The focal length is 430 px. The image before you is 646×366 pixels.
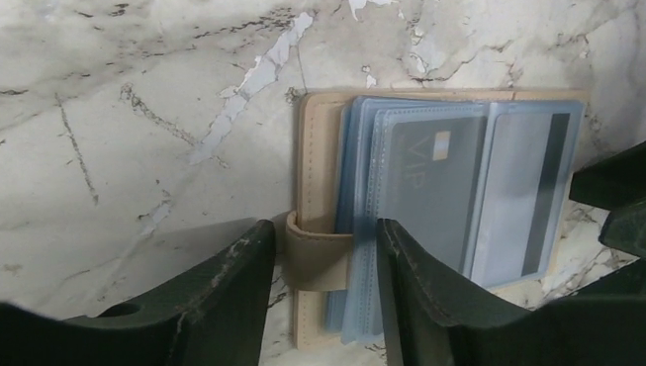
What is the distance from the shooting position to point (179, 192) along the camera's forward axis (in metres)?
0.136

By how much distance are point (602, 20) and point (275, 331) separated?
213 millimetres

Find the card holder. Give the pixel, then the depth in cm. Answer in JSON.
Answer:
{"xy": [438, 190], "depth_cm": 17.4}

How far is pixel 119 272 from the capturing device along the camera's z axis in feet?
0.444

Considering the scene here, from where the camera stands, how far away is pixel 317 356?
0.184 metres

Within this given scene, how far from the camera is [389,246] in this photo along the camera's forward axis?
114mm

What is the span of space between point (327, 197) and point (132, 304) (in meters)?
0.090

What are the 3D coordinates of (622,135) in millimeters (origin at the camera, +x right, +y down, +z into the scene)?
(177, -28, 241)

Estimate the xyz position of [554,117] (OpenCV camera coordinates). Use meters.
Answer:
(0.110, -0.031, 0.196)

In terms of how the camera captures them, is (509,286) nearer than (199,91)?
No

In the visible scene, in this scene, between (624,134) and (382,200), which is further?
(624,134)

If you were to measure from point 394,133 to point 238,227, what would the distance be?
0.064m

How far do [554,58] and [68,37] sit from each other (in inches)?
7.66

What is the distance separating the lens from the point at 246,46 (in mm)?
131

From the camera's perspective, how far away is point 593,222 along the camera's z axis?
0.255 m

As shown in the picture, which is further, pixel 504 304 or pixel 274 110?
pixel 274 110

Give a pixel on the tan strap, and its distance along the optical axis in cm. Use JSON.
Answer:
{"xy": [319, 260], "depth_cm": 15.3}

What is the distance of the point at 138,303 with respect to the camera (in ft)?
0.262

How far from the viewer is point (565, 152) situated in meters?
0.208
